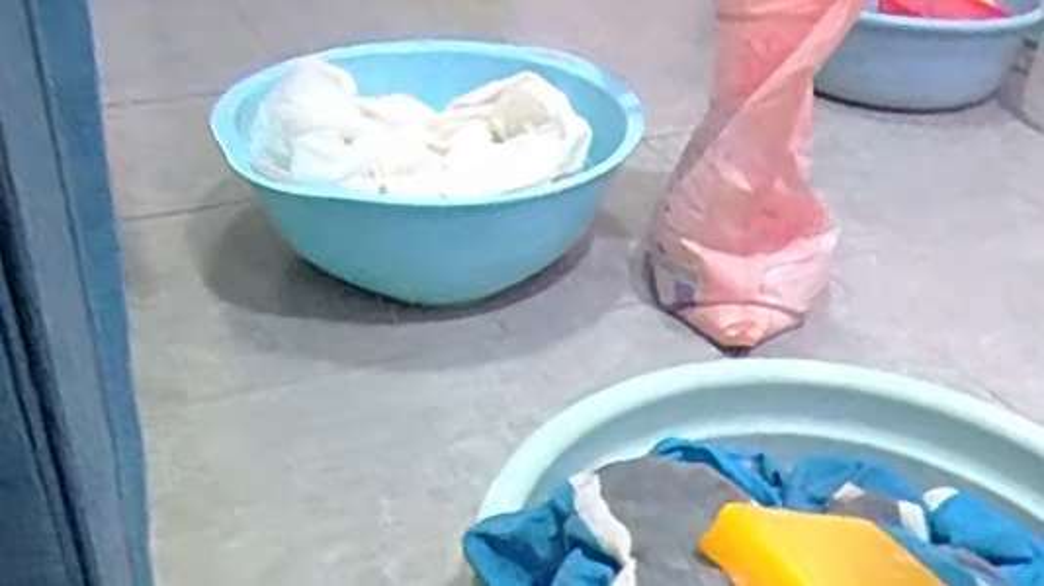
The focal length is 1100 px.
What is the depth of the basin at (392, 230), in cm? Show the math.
Endpoints: (208, 126), (644, 126)
Real size ≈ 38.6 cm
Size in pixels = 644 − 208 = 436 px
Distance = focal length × real size / size in pixels = 1100 × 38.6 / 436 = 97.4 cm
